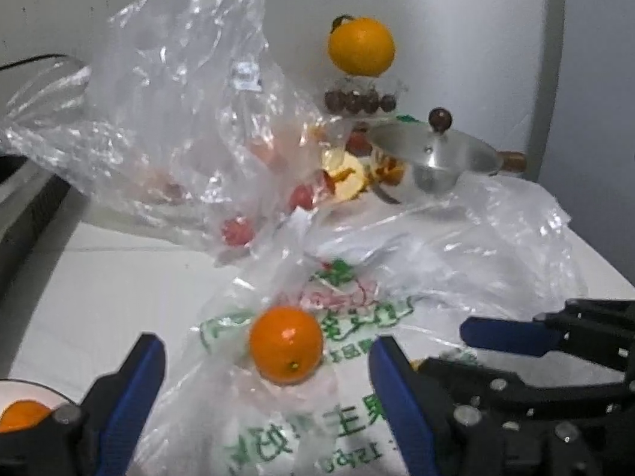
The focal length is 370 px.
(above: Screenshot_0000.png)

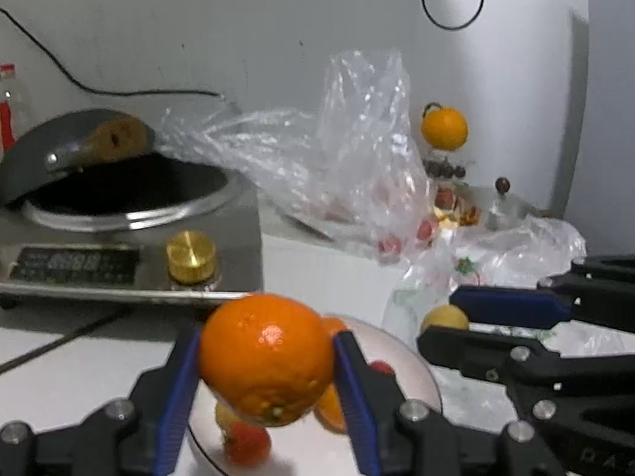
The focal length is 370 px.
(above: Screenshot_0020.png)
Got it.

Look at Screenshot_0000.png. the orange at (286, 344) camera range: 200 millimetres.
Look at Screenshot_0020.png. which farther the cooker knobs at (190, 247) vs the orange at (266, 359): The cooker knobs.
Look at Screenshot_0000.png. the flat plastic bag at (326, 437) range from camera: 184 millimetres.
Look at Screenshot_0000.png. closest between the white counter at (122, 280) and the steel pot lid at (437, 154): The white counter.
